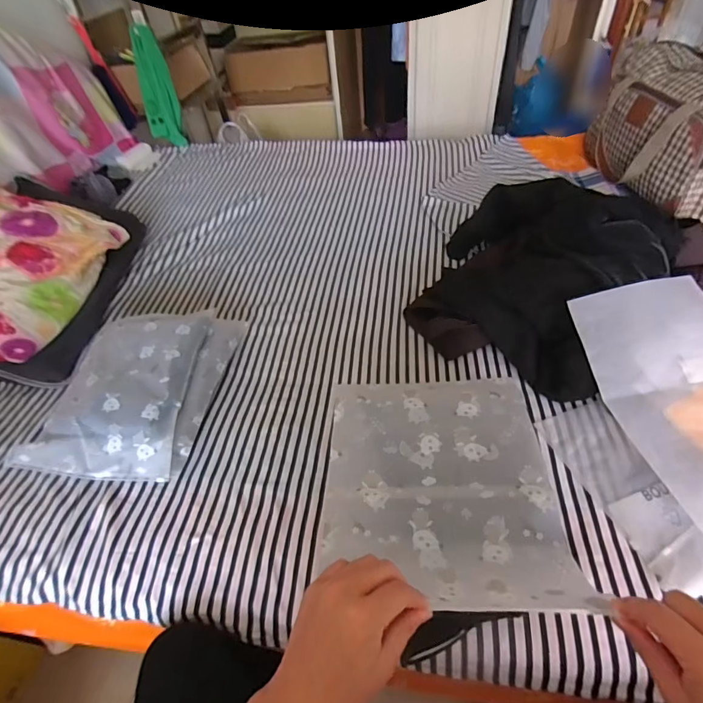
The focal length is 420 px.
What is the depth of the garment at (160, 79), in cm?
146.2
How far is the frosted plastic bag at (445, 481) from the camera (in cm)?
51.6
